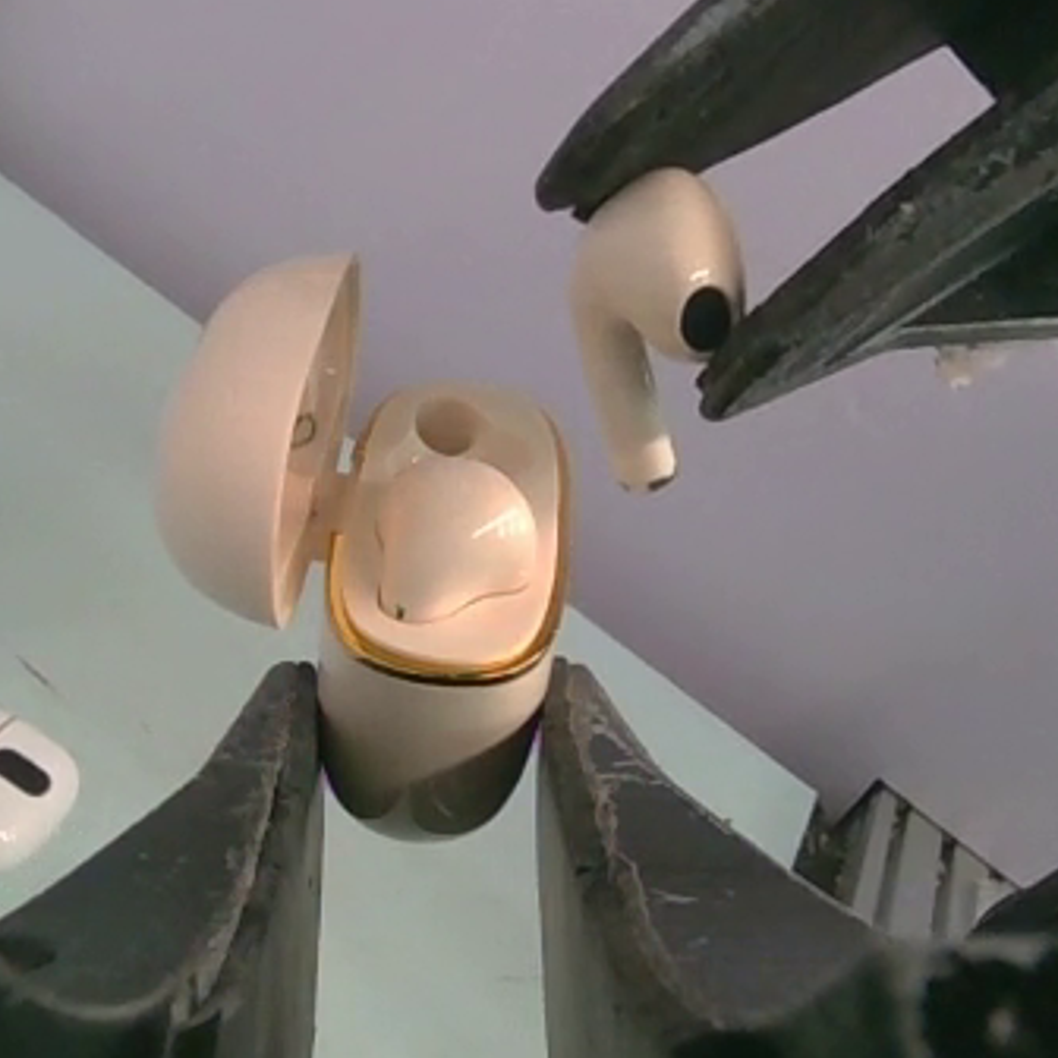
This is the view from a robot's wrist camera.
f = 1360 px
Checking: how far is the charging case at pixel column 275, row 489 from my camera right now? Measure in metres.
About 0.116 m.
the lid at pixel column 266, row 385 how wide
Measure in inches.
About 0.7 in.
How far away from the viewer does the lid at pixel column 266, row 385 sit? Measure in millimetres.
About 121 mm.
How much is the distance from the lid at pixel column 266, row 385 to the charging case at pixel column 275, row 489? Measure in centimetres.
About 1.1 cm.
